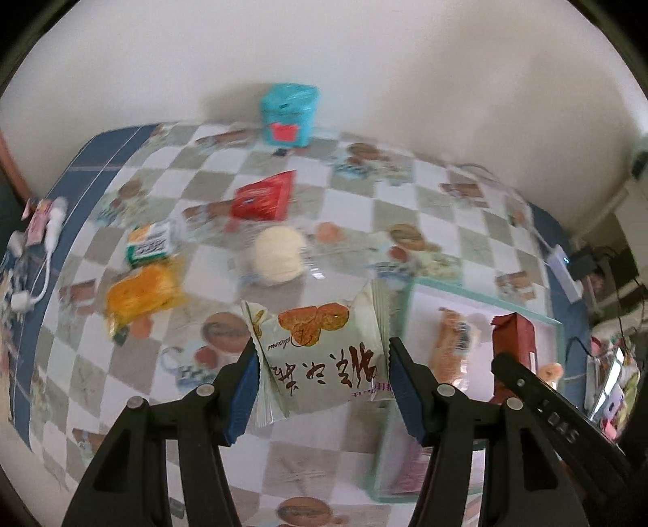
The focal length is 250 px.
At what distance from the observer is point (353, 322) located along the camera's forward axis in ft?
0.35

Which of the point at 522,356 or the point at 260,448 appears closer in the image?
the point at 522,356

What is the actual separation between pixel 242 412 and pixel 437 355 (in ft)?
0.69

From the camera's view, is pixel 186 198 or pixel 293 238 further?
pixel 186 198

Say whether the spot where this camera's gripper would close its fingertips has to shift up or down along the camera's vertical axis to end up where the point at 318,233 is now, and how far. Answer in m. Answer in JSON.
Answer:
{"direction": "up", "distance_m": 0.089}

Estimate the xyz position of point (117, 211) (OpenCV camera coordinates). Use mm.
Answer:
(-316, -103, 275)

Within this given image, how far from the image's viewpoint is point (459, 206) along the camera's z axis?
35.3 cm

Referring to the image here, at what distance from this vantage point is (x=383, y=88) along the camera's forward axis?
30.6cm

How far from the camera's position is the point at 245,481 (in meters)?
0.17

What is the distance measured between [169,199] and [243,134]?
6.94 inches

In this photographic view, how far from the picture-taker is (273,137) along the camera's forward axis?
345 mm

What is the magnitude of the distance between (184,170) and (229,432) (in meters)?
0.39

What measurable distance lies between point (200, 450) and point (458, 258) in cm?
34.5

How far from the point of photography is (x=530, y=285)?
1.004 feet

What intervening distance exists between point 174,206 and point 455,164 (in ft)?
1.61

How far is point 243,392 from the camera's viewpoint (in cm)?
7.9

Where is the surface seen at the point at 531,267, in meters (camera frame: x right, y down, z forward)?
(0.364, -0.019, 0.323)

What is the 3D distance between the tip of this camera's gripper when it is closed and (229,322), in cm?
14.2

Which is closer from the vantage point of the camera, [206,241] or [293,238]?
[293,238]

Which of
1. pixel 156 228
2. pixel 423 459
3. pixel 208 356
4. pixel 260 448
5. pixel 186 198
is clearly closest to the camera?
pixel 423 459

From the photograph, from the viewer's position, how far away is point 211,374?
0.21 metres

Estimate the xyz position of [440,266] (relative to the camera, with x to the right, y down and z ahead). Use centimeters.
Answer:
(15.0, -1.6, 29.6)

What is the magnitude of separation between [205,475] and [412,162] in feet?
1.49

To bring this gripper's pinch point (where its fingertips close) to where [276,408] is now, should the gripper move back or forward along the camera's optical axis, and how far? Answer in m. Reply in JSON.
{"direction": "back", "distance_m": 0.022}

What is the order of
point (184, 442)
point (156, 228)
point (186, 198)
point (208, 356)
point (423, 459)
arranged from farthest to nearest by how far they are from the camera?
point (186, 198) → point (156, 228) → point (208, 356) → point (423, 459) → point (184, 442)

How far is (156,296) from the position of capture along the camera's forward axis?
7.93 inches

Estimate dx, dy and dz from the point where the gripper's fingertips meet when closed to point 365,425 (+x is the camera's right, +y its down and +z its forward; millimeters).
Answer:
(41, 107, 78)
